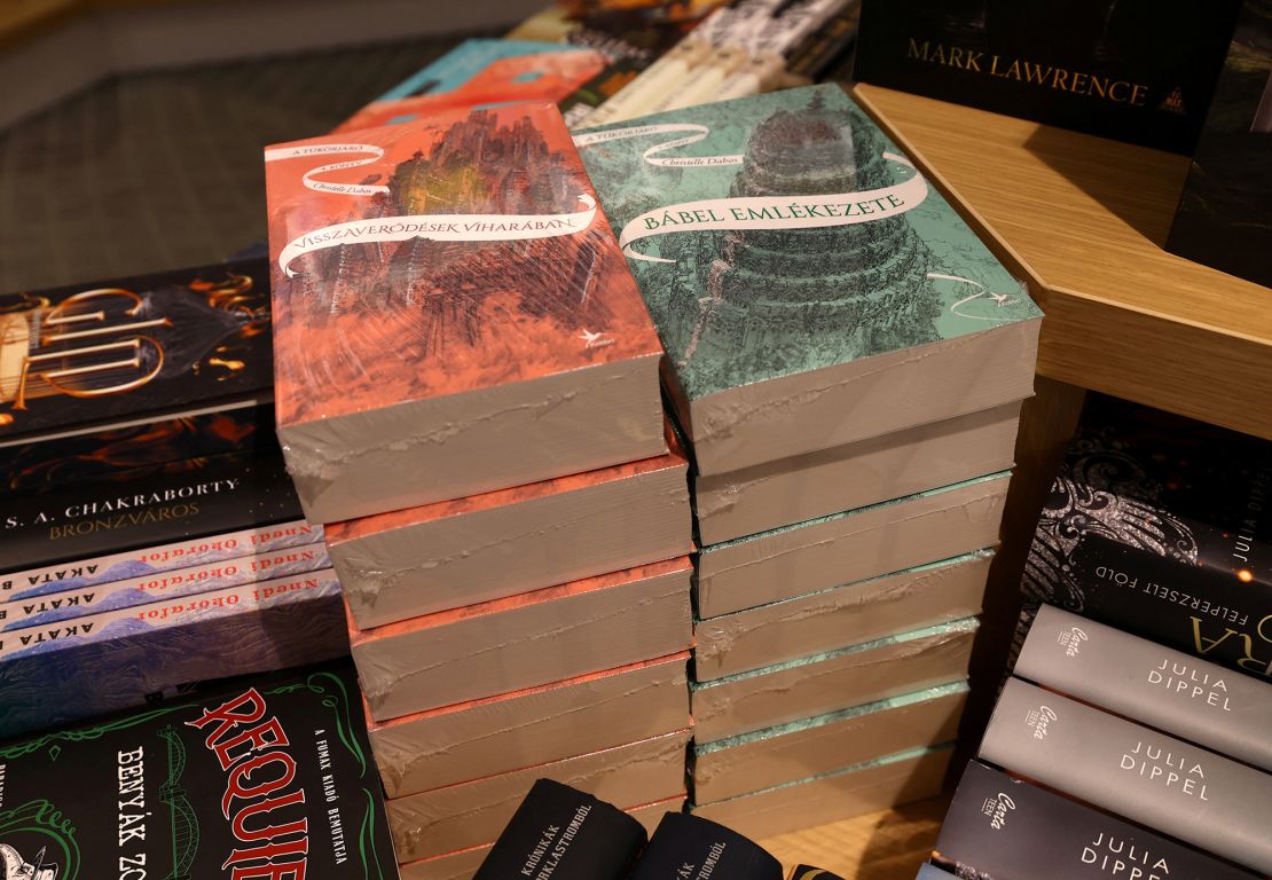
viewer distance to the book at (x=805, y=277) ... 59 cm
the stacked paperback pile at (x=824, y=438) distance from the book at (x=805, y=277) ... 6 cm
Euclidean distance pixel (x=1058, y=426) to pixel (x=866, y=94) ... 17 cm
